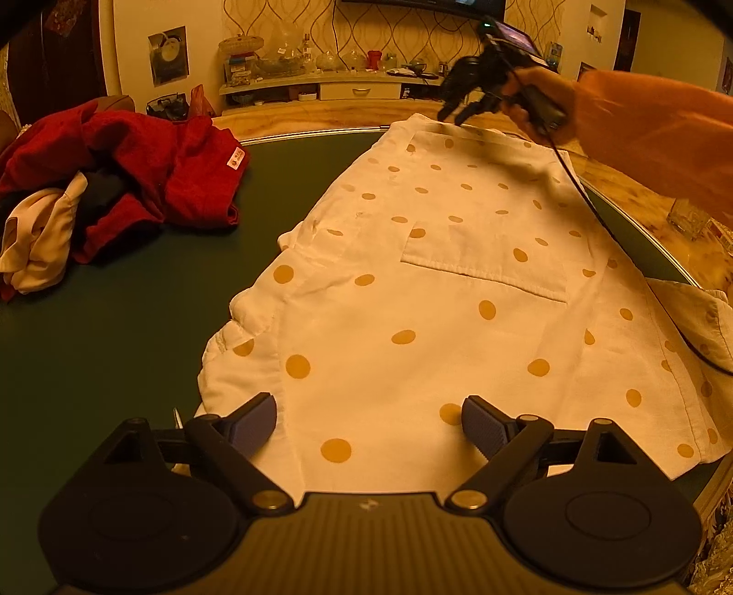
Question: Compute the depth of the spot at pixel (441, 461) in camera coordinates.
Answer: 14.1 centimetres

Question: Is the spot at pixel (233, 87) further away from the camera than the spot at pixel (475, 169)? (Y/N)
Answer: Y

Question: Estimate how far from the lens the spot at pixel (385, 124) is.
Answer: 53.6 centimetres

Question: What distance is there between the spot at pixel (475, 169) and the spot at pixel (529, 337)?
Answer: 26.2 centimetres

